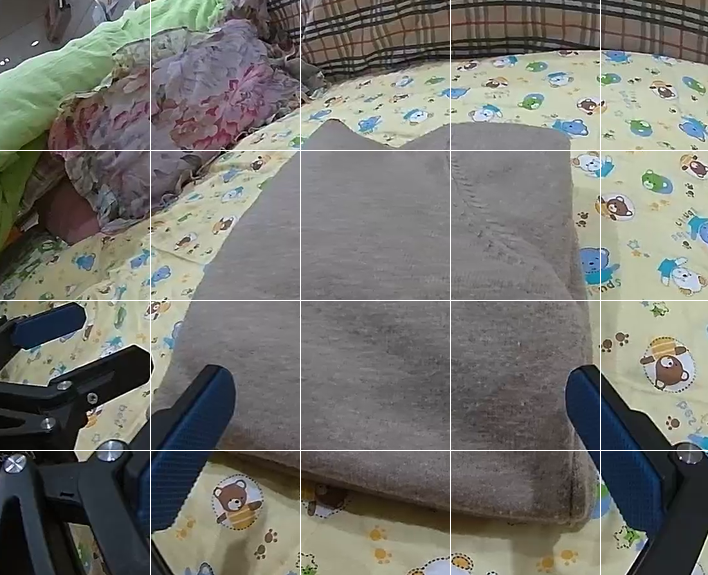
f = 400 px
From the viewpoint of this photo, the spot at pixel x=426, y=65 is 48 cm away.
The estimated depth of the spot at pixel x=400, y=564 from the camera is 13 cm.
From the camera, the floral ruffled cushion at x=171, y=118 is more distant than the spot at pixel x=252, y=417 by 34 cm.
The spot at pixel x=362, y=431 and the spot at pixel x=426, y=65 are 50 cm apart.
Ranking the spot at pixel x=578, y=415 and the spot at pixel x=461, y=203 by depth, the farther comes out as the spot at pixel x=461, y=203.
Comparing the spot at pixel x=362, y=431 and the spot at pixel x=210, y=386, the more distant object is the spot at pixel x=362, y=431.
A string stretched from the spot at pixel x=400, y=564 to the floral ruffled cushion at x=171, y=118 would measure 59 cm.
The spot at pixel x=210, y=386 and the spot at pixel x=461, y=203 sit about 17 cm from each other.
